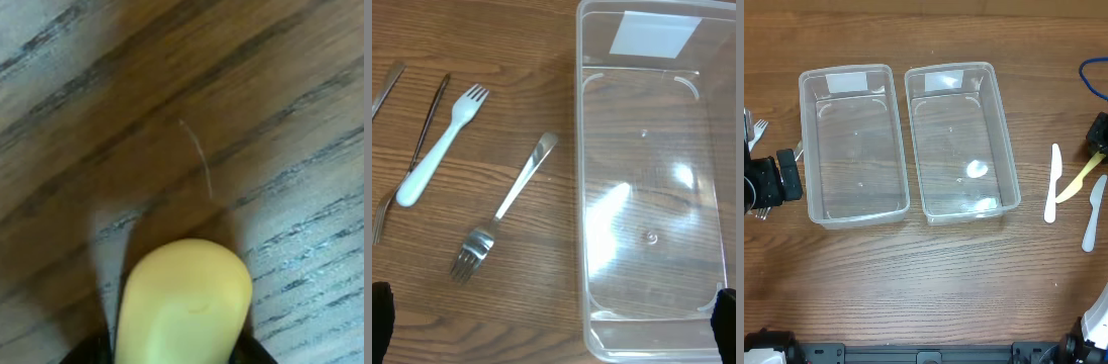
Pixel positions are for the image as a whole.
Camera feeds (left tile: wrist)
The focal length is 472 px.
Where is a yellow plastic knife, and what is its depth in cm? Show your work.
Pixel: (173, 331)
Edges: (116, 338), (227, 360)
Size in the image = sqrt((227 - 116)^2 + (360 - 338)^2) = 113 px
True size ≈ 2.1 cm
Depth = focal length * true size / size in the image = 472 * 2.1 / 113 = 8.8 cm
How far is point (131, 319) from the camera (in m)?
0.084
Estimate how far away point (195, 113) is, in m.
0.072
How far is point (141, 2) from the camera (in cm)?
6.5
